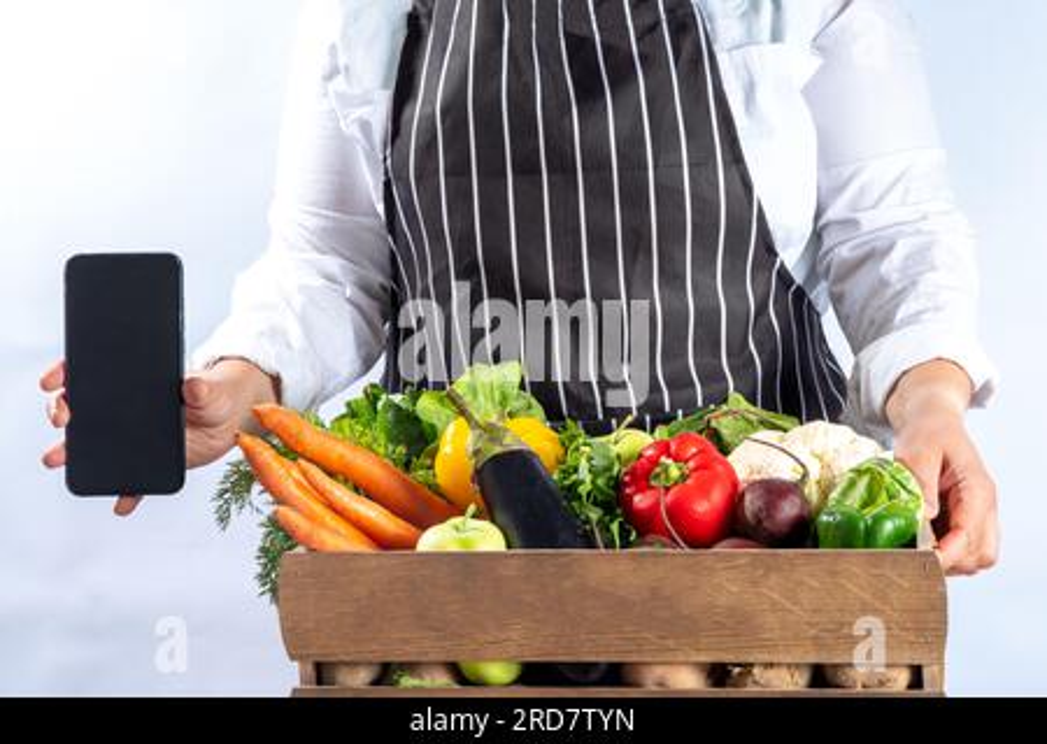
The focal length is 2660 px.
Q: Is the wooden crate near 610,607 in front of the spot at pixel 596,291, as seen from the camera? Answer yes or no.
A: yes
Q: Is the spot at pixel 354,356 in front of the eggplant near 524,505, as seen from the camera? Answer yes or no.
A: no
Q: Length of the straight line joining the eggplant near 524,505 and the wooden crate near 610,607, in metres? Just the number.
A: 0.11
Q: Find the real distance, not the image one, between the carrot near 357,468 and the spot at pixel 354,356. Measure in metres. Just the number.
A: 0.47
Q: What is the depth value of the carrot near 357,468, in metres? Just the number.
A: 1.81
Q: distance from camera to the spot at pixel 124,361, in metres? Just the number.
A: 1.71
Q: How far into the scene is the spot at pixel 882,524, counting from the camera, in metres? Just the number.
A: 1.62
